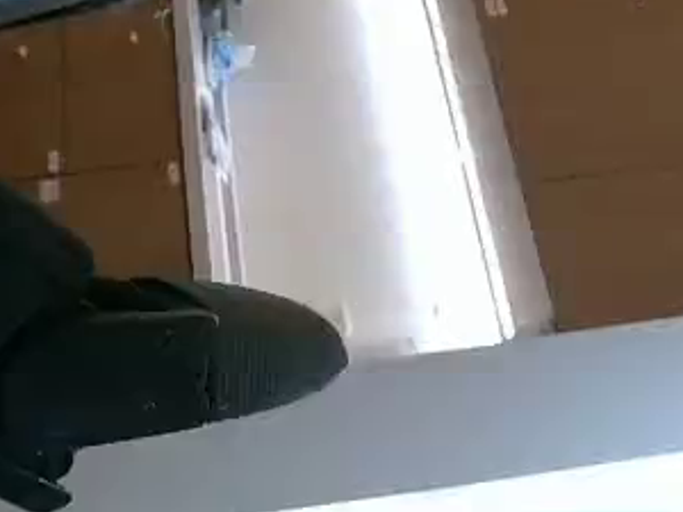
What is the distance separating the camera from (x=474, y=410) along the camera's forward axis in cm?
103.7

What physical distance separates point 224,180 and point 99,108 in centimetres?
32.8

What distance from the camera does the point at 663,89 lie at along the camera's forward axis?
6.223 ft

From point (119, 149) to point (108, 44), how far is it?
0.881ft

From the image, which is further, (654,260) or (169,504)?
(654,260)

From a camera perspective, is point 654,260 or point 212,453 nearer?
point 212,453

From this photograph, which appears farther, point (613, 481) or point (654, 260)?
point (654, 260)

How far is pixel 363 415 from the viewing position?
1033 mm

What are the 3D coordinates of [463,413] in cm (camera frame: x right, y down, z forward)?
(13.4, 17.3, 103.5)

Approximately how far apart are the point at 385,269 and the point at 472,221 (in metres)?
0.217

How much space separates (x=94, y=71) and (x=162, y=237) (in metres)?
0.437

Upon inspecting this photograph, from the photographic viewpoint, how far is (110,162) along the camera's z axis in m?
1.921

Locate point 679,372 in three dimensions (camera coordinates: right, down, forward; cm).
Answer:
(38.2, 12.9, 105.7)

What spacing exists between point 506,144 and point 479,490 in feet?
3.426

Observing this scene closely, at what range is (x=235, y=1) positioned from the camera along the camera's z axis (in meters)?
2.305

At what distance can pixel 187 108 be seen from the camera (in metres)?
1.961

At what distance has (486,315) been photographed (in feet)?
6.472

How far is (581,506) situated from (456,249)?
3.075ft

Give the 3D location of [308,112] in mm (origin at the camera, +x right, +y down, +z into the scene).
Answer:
(-82, -351, 2160)

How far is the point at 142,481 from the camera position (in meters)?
0.996

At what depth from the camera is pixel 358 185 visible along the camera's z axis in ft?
6.817
